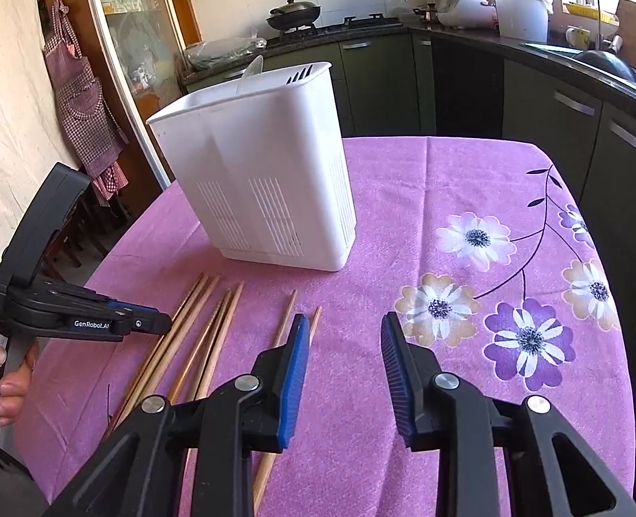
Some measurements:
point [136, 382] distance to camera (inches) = 8.7
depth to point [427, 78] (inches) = 51.8
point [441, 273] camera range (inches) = 9.2
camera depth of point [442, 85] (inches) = 46.1
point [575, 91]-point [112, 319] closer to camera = point [112, 319]
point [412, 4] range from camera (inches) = 60.3
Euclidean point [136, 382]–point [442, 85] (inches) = 58.7
